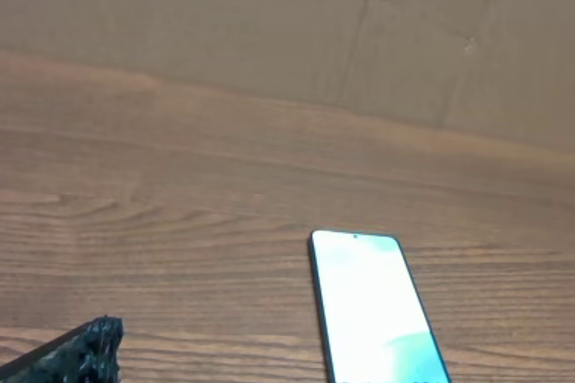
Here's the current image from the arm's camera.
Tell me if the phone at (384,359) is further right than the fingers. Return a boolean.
True
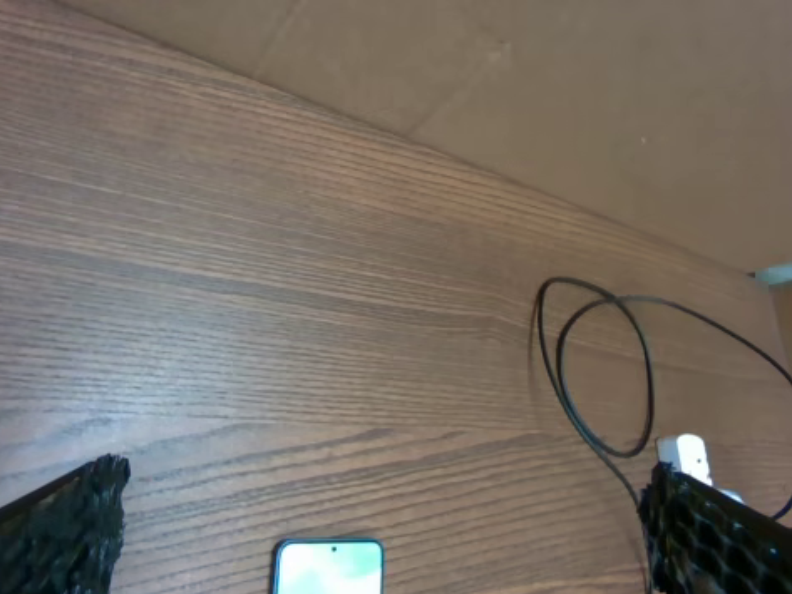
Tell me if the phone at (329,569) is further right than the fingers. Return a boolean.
False
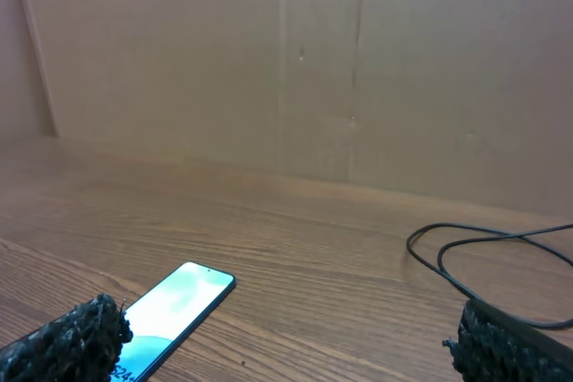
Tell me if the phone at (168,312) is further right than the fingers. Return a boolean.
False
